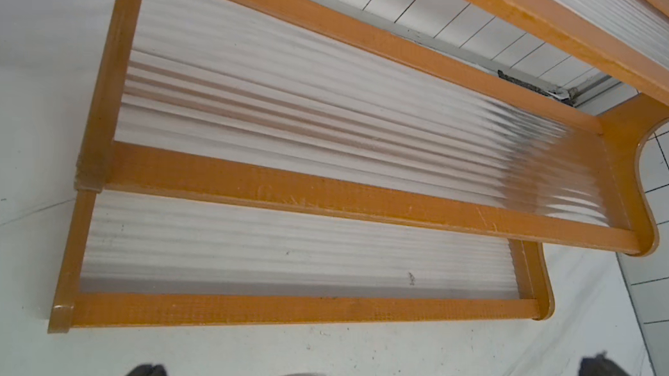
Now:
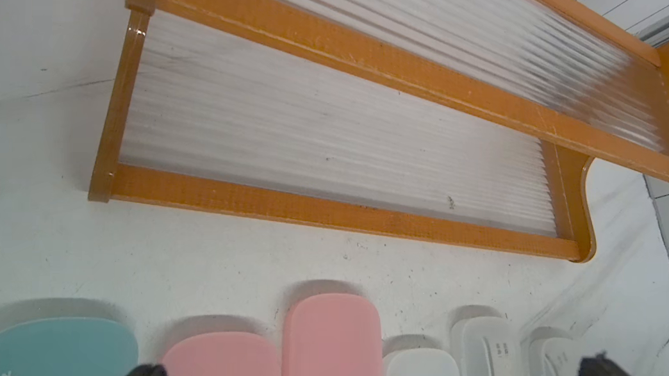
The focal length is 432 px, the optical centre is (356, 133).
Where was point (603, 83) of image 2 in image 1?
[545, 163]
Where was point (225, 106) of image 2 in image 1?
[186, 210]
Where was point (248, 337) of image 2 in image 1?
out of view
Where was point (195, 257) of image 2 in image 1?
hidden
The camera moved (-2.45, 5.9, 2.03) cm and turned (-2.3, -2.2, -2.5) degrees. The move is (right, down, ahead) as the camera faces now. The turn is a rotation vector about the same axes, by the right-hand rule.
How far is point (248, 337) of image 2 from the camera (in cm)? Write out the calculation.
In image 1: out of view, so can't triangulate
Depth by eye ≈ 28.2 cm
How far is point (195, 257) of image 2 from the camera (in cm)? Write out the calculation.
In image 1: hidden, so can't triangulate
Depth by eye ≈ 29.3 cm
